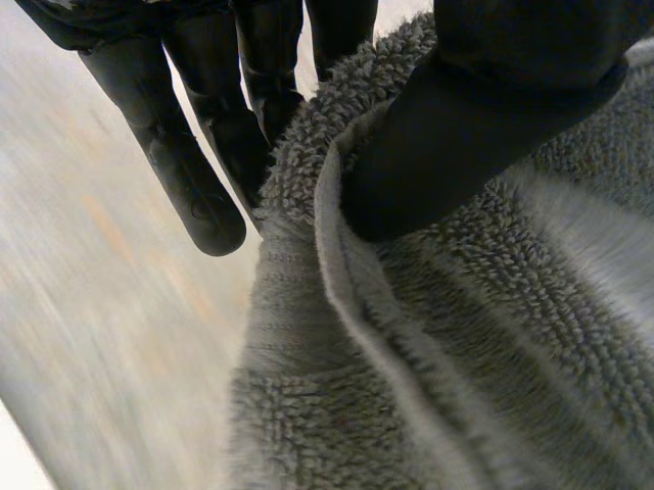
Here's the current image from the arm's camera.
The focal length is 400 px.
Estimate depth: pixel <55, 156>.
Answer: About 55 centimeters.
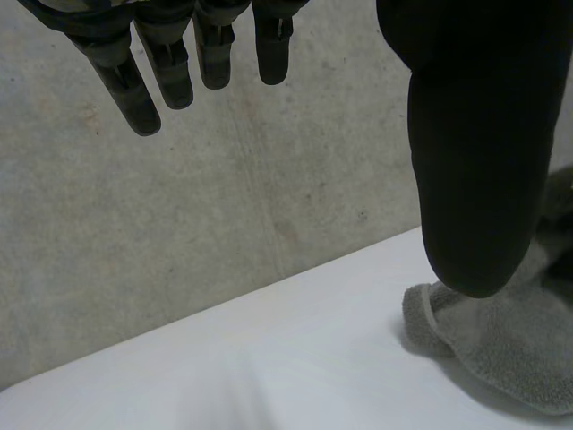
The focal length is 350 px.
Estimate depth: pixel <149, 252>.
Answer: About 66 centimeters.
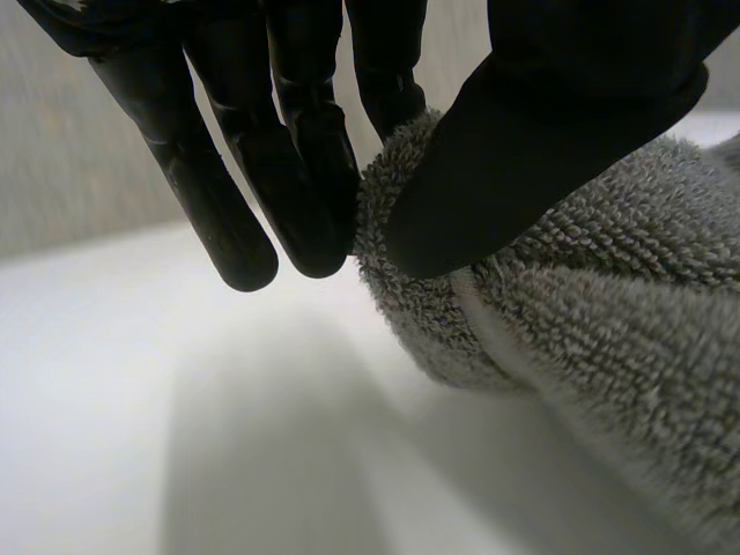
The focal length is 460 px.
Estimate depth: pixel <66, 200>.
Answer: About 55 centimeters.
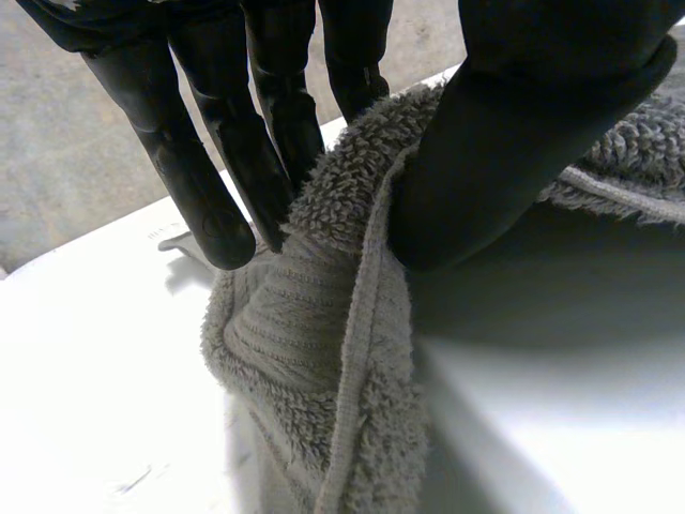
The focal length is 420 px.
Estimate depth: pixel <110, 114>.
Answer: About 62 centimeters.
